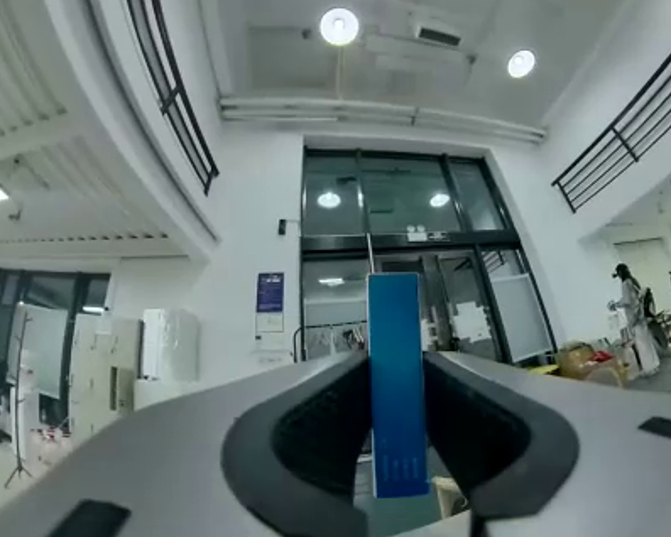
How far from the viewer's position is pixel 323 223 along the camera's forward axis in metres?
3.533

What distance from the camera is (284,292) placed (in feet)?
9.345

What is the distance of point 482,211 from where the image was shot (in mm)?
3757

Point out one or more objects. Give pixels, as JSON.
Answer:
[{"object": "package", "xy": [398, 379]}]

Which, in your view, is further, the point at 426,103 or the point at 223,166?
the point at 426,103

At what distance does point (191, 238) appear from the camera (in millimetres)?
2503

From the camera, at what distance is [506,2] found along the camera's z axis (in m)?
2.101

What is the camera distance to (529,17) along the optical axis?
217.7 centimetres

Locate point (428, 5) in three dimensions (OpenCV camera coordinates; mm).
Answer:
(1208, -4021, 2496)

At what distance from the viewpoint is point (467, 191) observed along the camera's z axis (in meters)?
3.898

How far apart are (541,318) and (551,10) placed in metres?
5.256

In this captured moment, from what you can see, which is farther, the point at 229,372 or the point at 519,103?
the point at 519,103

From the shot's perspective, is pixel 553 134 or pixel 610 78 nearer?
pixel 610 78

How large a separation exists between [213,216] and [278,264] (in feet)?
2.971

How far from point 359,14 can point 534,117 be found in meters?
4.295

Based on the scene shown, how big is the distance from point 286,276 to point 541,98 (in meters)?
6.038

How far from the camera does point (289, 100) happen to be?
338.1 centimetres

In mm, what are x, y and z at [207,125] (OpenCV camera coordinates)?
(-1874, -1893, 3162)
